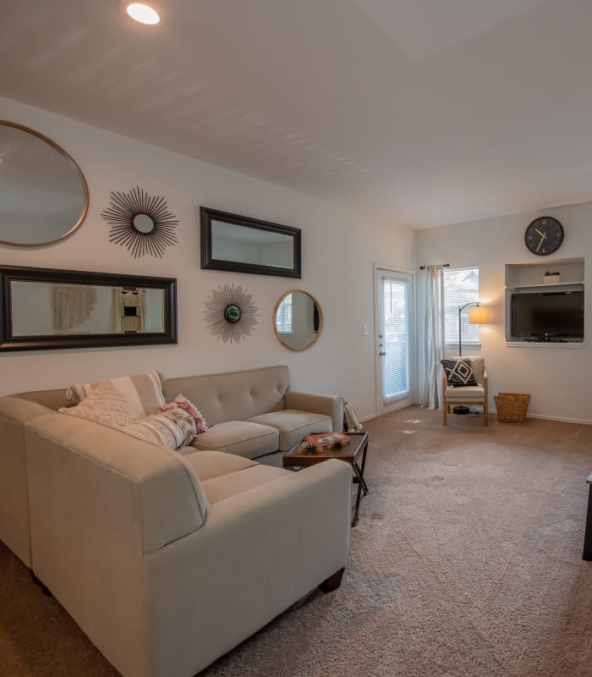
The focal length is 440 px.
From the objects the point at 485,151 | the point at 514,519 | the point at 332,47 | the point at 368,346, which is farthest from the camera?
the point at 368,346

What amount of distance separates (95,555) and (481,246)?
5.69 metres

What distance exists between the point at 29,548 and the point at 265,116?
9.11ft

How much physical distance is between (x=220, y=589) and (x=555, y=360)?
5.17 metres

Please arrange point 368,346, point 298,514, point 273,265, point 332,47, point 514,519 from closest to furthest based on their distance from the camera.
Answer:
point 298,514, point 332,47, point 514,519, point 273,265, point 368,346

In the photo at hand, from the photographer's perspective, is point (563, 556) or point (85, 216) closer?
point (563, 556)

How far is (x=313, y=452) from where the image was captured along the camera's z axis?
260cm

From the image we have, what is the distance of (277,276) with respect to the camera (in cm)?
430

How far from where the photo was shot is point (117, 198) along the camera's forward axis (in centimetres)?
311

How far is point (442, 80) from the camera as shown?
8.09 feet

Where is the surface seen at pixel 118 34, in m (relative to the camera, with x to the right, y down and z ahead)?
(-0.83, -1.42, 2.04)

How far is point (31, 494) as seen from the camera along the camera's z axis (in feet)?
6.32

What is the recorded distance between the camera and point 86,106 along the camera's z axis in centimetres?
271

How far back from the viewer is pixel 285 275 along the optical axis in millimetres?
4355

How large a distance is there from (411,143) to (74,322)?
9.02ft

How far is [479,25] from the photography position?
2.00 metres

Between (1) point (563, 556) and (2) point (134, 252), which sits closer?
(1) point (563, 556)

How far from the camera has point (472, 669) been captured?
1.58 meters

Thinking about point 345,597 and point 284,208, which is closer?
point 345,597

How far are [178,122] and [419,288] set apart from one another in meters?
4.37

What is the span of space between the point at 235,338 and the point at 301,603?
2371 millimetres

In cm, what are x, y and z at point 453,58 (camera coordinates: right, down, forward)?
(81, -144, 226)

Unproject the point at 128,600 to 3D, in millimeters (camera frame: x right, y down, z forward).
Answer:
(-513, 800, 1339)
